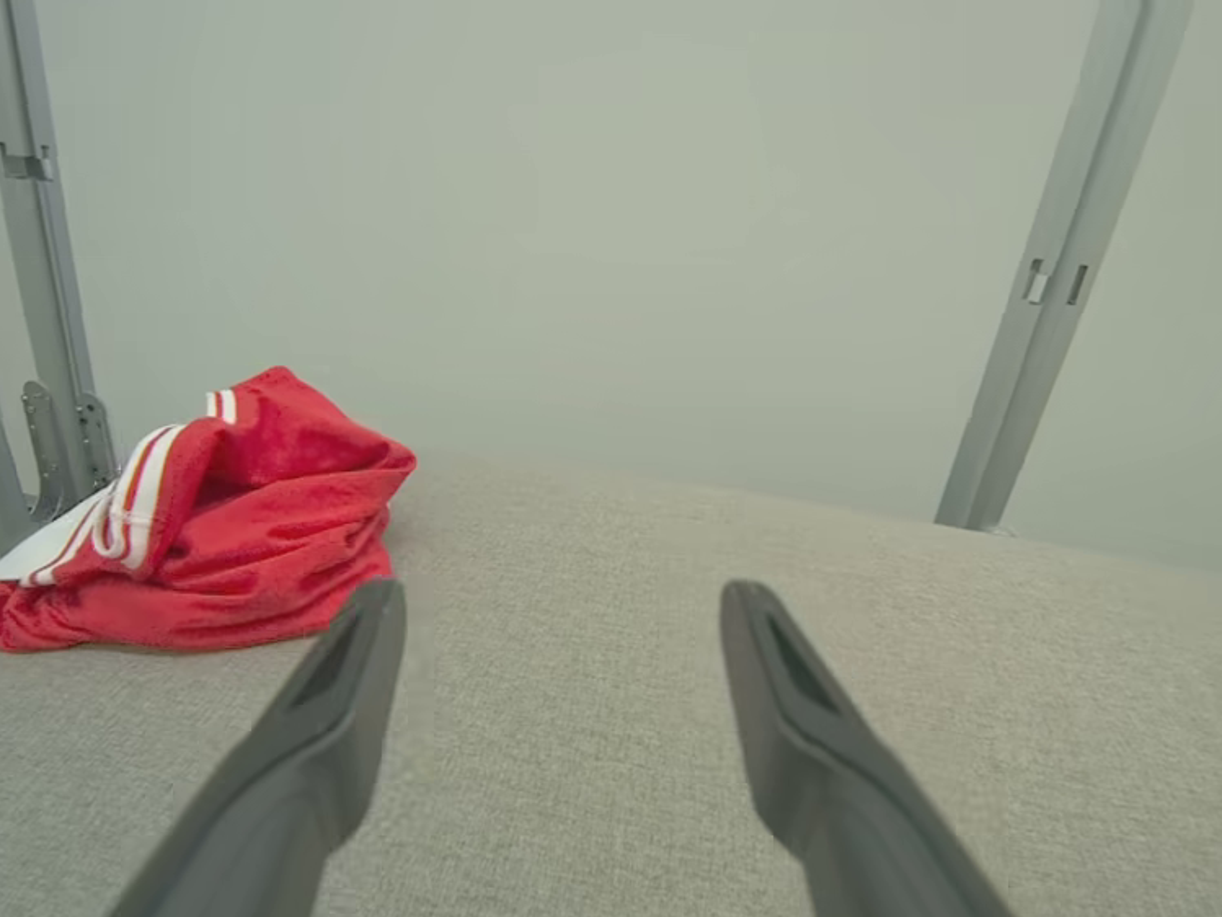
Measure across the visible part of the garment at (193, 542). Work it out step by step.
Physical size: about 9.7 cm
Endpoints: (127, 462), (274, 641)
Apparent size = sqrt((274 - 127)^2 + (641 - 462)^2) = 232 px
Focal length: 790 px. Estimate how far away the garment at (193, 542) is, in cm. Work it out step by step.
Distance from the camera = focal length * physical size / apparent size = 790 * 9.7 / 232 = 33.0 cm
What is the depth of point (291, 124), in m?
0.775
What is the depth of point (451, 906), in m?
0.240
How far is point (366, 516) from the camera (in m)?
0.385
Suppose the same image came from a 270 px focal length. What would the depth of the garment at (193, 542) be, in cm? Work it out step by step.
Distance from the camera = focal length * physical size / apparent size = 270 * 9.7 / 232 = 11.3 cm
